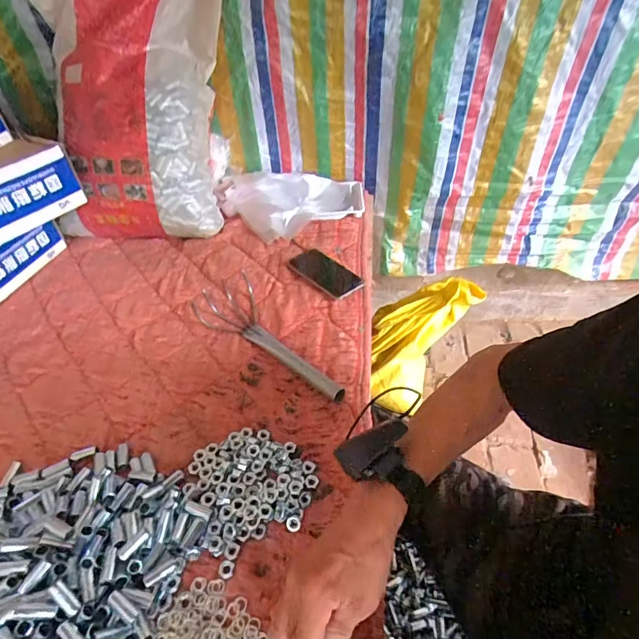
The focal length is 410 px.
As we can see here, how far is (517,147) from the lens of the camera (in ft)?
2.97

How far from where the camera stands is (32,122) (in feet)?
2.80

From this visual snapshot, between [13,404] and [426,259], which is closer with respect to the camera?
[13,404]

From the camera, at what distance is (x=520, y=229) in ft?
3.35

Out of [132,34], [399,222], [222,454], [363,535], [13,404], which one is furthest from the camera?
[399,222]

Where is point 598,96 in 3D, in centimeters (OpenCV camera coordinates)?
(55.4, -44.3, 80.9)

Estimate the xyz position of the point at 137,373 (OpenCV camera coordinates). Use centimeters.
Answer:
(-28.0, 8.2, 62.5)

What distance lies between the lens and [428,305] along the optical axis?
969mm

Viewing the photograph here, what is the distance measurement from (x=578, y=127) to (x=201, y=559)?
1032 mm

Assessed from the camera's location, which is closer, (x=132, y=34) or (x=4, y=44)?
(x=132, y=34)

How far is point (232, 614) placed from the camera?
41.3 cm

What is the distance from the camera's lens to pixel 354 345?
66.4 centimetres

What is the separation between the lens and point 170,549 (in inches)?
17.56

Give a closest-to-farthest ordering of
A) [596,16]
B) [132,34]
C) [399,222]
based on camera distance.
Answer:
[132,34] → [596,16] → [399,222]

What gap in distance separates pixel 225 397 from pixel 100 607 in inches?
10.84

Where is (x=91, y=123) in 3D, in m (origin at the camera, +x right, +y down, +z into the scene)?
(-0.401, -0.346, 0.716)

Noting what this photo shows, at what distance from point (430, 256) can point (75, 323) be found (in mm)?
835

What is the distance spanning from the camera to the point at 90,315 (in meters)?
0.71

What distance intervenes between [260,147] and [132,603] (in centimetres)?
84.8

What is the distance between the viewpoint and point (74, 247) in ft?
2.73

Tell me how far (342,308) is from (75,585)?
513 millimetres

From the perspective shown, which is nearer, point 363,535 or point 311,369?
point 363,535

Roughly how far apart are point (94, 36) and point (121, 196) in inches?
9.89
